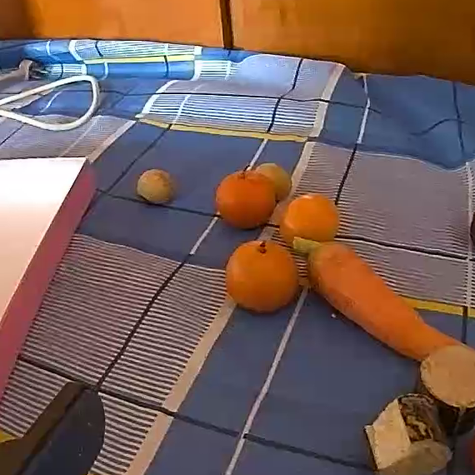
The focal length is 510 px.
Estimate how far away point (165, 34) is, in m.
0.56
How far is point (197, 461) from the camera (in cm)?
20.7
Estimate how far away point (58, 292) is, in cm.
28.8
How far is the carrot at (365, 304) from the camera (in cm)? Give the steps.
Real size ≈ 2.6 cm
Endpoints: (352, 320), (384, 282)
Apparent size = √((384 − 352)² + (320 − 282)²) = 50 px
Depth = focal length × real size ÷ apparent size = 510 × 2.6 ÷ 50 = 26.5 cm
